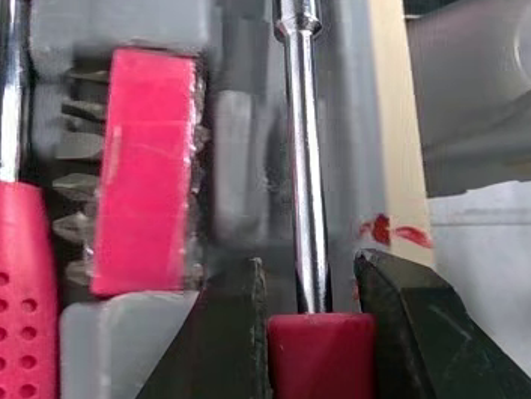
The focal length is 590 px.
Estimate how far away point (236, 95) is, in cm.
11.5
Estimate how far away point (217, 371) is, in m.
0.069
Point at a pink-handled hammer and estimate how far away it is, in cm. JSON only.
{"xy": [0, 307], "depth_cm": 9.8}
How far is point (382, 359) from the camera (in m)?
0.080
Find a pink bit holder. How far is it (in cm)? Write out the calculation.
Position in the image: (146, 170)
Edges: (136, 291), (156, 52)
Apparent size = √((156 - 136)² + (291 - 52)²) = 240 px
True size ≈ 4.5 cm
Depth = focal length · true size / apparent size = 590 · 4.5 / 240 = 11.1 cm
